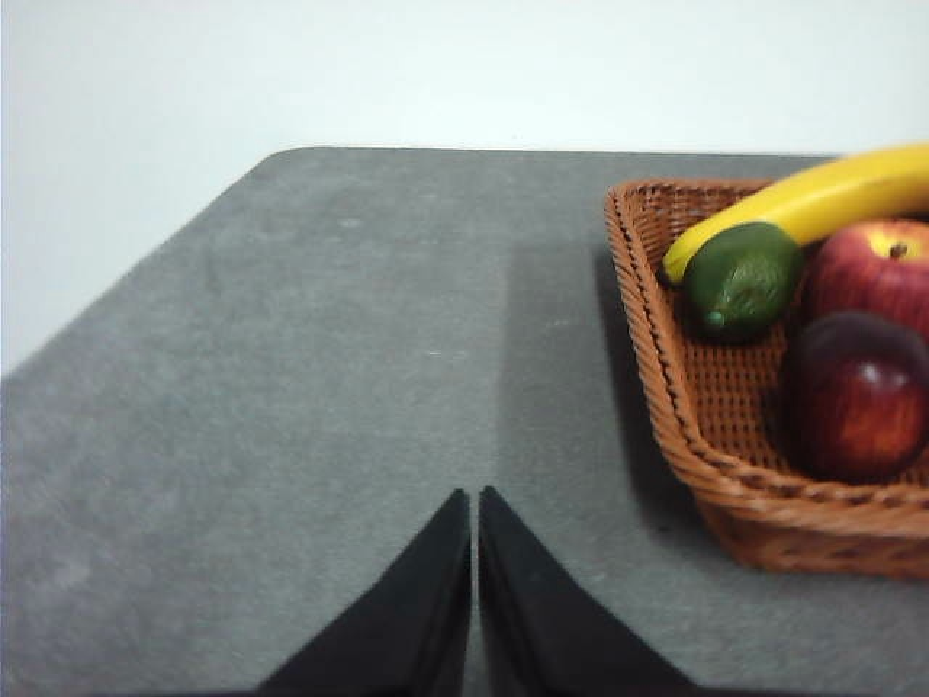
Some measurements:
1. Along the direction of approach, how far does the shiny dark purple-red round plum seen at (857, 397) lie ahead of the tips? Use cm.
12.3 cm
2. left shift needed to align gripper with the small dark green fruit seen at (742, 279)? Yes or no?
no
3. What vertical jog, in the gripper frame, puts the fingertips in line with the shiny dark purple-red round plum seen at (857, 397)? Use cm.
3.3 cm down
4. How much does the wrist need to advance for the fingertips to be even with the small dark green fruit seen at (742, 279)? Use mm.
223 mm
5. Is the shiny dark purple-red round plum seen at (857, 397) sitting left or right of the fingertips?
right
